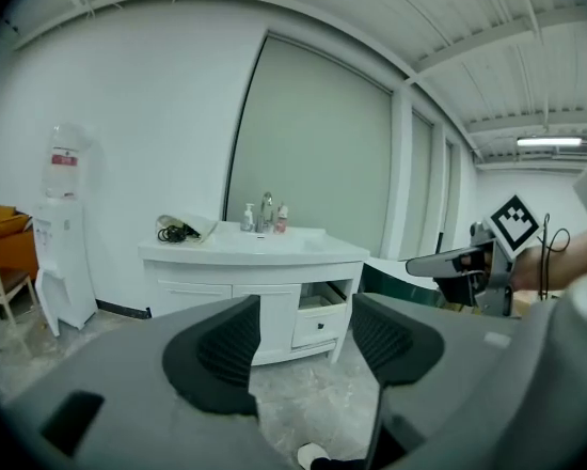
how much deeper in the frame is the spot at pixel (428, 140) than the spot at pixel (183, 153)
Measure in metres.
about 0.91 meters
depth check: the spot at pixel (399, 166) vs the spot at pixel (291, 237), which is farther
the spot at pixel (399, 166)
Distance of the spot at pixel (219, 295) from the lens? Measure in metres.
about 0.61 meters
